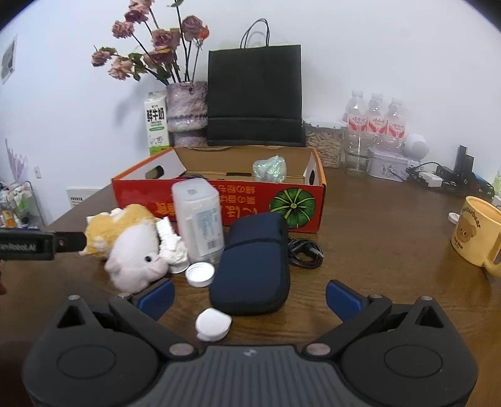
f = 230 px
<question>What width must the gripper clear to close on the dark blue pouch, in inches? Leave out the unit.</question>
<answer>2.6</answer>
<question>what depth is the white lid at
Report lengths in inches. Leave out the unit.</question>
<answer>9.2</answer>
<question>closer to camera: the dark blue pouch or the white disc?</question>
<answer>white disc</answer>
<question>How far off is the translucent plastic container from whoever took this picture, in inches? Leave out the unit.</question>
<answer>9.0</answer>
